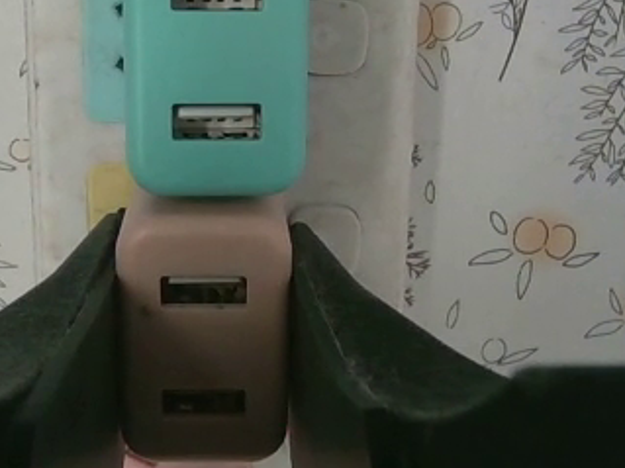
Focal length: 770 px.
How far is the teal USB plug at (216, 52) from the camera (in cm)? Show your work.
Real span ≈ 2.5 cm
Endpoints: (126, 52), (306, 52)
Span in the image = 306 − 126 = 180 px
Depth = focal length × real span / span in the image = 770 × 2.5 / 180 = 10.7 cm
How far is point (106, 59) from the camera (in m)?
0.151
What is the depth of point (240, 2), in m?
0.108
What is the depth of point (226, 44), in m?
0.106
